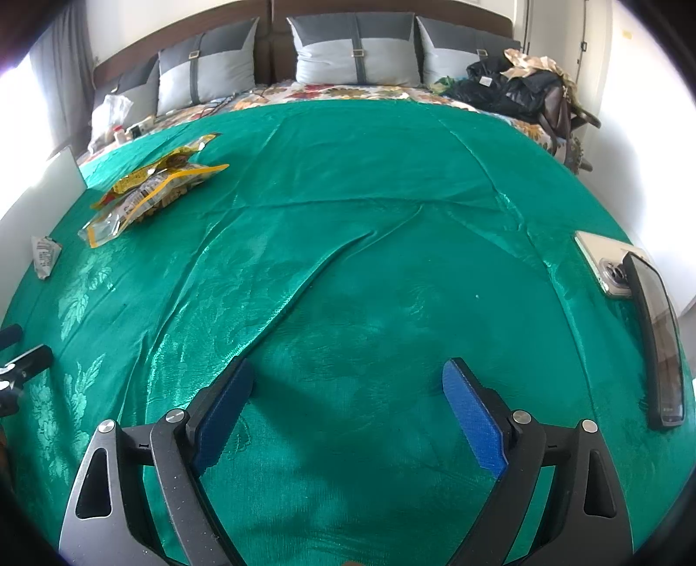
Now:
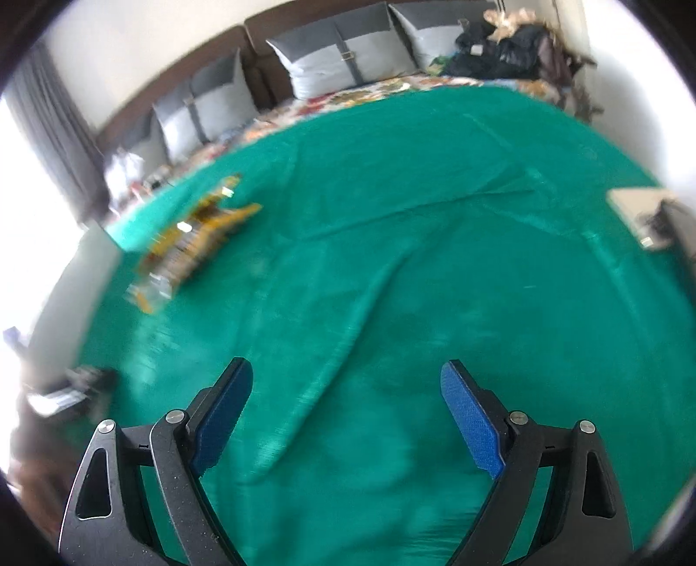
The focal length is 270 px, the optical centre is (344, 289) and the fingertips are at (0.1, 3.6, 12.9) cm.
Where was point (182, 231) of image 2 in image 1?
[147, 175]
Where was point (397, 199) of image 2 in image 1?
[363, 188]
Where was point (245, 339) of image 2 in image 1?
[179, 291]
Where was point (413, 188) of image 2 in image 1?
[382, 183]
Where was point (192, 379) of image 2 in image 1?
[117, 322]
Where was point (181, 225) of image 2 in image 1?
[148, 170]
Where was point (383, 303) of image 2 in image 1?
[322, 280]
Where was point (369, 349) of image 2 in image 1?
[298, 322]
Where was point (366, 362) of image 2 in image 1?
[293, 334]
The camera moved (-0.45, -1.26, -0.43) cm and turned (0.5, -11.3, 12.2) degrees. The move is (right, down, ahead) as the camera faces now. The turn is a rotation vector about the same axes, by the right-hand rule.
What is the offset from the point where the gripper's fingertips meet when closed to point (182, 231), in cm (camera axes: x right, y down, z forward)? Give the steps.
Match in image 1: (147, 175)
Lens distortion: too large to triangulate
Estimated depth ≈ 25.3 cm
Right of the camera ≈ -17.9 cm
Down from the camera ≈ -6.3 cm
From the fingertips = (right, down, depth) - fingertips = (-17.9, -6.3, 25.3) - (0.1, 3.6, 12.9) = (-18.0, -9.9, 12.4) cm
Between the fingers? no
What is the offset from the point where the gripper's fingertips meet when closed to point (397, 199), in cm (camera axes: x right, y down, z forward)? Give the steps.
Match in image 1: (363, 188)
Lens distortion: too large to triangulate
Estimated depth ≈ 21.0 cm
Right of the camera ≈ 4.4 cm
Down from the camera ≈ -7.4 cm
From the fingertips = (right, down, depth) - fingertips = (4.4, -7.4, 21.0) - (0.1, 3.6, 12.9) = (4.3, -11.0, 8.1) cm
Between the fingers? no
